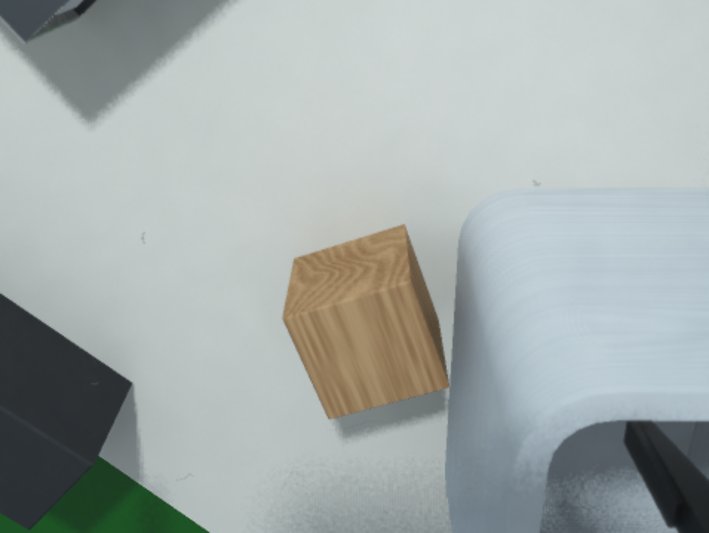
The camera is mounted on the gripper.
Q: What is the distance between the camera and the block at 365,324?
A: Around 17.6 centimeters.
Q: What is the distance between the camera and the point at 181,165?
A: Around 19.1 centimeters.
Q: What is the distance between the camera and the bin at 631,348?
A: Around 12.8 centimeters.
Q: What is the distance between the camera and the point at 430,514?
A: Around 24.7 centimeters.
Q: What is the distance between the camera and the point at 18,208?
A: Around 19.8 centimeters.
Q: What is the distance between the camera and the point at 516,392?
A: Around 13.1 centimeters.
